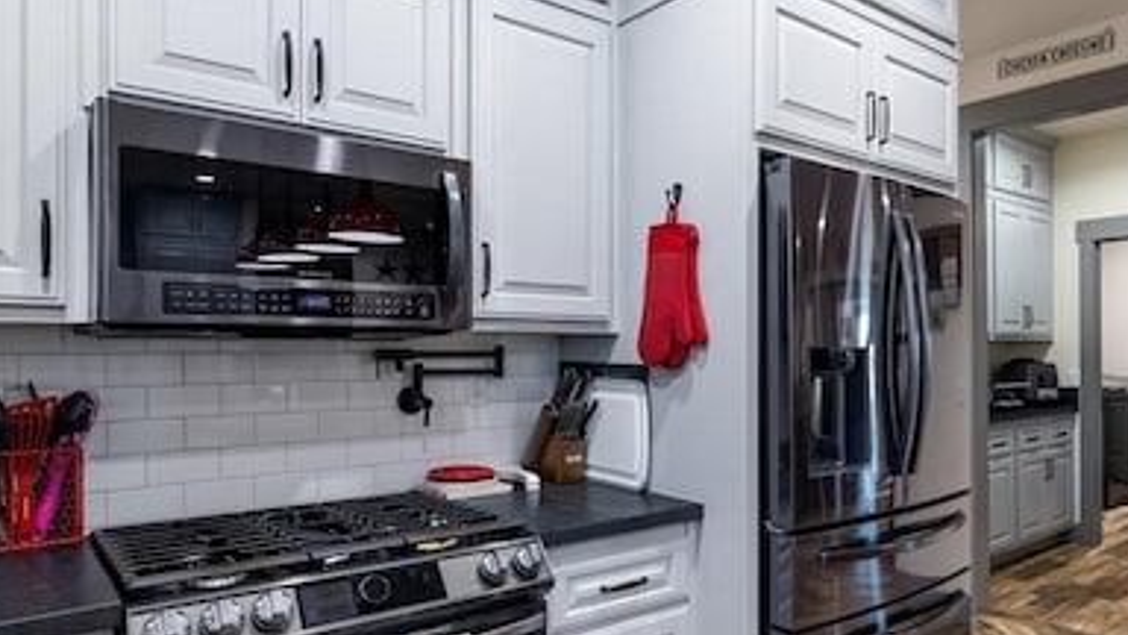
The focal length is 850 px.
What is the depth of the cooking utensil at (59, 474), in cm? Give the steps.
Edge pixels: (82, 389), (44, 540)
Real size ≈ 32.5 cm
Size in the image = sqrt((82 - 44)^2 + (540 - 389)^2) = 156 px
Depth = focal length * real size / size in the image = 850 * 32.5 / 156 = 177.1 cm
